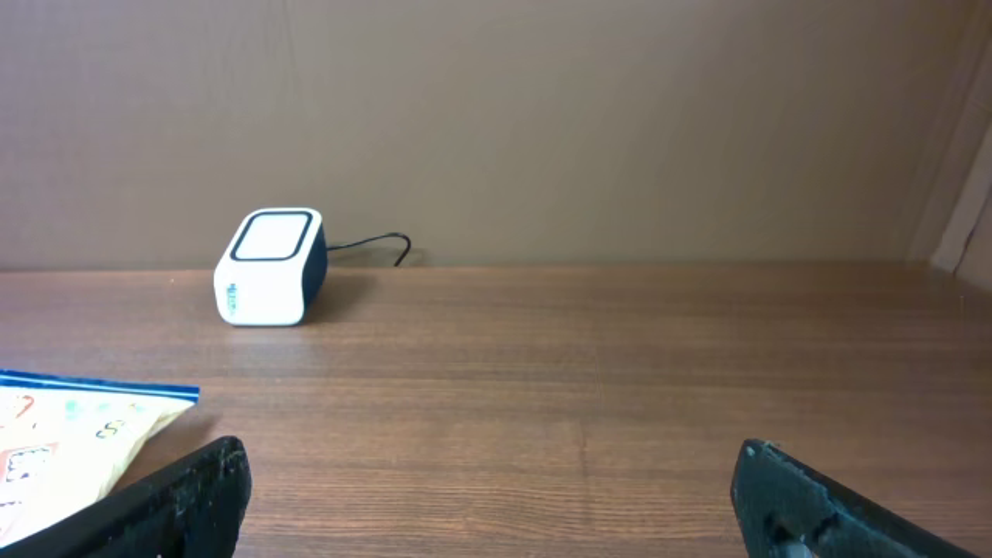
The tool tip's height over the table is 182 mm.
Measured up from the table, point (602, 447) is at 0 mm.
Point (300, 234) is 76 mm above the table.
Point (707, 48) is 245 mm above the table.
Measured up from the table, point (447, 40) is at 257 mm.
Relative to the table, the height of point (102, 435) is 39 mm.
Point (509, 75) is 221 mm above the table.
